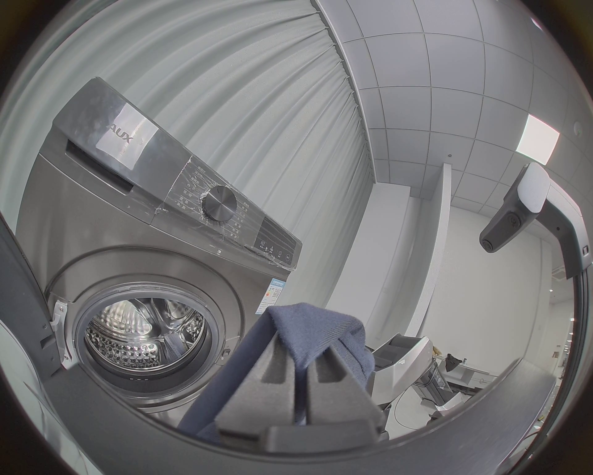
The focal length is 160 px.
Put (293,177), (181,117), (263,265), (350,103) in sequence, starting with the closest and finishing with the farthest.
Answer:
(263,265) < (181,117) < (293,177) < (350,103)

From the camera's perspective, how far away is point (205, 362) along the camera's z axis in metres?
0.308

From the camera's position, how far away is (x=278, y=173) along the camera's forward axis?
1.047m

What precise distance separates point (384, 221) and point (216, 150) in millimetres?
2721

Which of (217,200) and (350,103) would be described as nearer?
(217,200)

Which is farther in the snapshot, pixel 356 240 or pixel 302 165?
pixel 356 240

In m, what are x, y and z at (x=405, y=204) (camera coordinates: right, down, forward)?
(1.991, -0.590, 2.552)

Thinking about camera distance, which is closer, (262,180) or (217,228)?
(217,228)

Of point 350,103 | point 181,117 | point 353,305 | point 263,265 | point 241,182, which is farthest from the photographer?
point 353,305

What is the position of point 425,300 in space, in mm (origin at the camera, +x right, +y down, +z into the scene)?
(1373, 672, 1343)

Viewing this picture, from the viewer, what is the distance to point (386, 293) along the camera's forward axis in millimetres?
2301

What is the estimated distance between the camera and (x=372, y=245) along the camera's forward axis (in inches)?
99.34

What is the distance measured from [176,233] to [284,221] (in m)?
1.005

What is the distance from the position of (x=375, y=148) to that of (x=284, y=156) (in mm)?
2031

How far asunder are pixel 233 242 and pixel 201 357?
32.9 centimetres

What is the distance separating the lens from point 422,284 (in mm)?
1489

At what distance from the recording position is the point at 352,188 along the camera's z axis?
6.861 feet

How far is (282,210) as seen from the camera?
1.160 metres

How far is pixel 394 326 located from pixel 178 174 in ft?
8.653

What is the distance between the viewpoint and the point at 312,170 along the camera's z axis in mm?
1320

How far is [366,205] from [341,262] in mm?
1209

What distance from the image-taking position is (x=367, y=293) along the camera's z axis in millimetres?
2301

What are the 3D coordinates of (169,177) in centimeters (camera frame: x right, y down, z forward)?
(-17.9, -8.5, 18.3)
